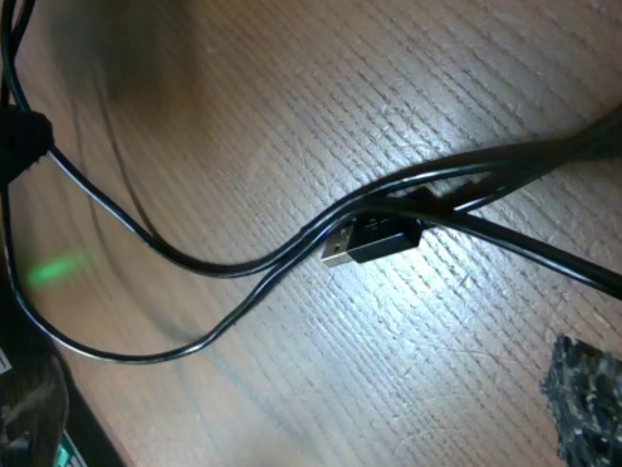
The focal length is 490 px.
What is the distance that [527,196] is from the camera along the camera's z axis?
122 millimetres

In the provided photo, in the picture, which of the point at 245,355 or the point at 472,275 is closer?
the point at 472,275

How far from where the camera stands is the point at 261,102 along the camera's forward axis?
0.552ft

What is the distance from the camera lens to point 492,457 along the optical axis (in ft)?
0.50

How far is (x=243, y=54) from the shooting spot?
167 millimetres

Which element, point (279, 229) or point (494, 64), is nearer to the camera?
point (494, 64)

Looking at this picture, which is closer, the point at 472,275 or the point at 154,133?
the point at 472,275

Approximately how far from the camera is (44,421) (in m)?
0.08

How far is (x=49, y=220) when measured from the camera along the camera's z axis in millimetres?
311

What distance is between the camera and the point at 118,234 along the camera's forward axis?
10.20 inches

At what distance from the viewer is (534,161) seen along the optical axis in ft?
0.39

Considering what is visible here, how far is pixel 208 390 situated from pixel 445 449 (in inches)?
5.05

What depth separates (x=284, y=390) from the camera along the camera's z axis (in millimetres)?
207

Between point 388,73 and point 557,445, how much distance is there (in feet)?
0.32

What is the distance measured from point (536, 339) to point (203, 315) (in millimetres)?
149

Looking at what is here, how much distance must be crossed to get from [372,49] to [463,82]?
2.8 cm

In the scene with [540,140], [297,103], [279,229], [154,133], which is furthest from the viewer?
[154,133]

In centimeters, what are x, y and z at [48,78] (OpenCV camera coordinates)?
(-14.6, -8.6, 26.1)

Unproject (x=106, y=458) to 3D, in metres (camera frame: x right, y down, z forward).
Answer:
(-0.149, 0.164, 0.348)

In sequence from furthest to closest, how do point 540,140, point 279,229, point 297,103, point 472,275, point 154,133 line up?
point 154,133
point 279,229
point 297,103
point 472,275
point 540,140

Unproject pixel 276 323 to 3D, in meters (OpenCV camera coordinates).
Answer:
(-0.014, 0.036, 0.198)

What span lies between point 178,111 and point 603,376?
173mm
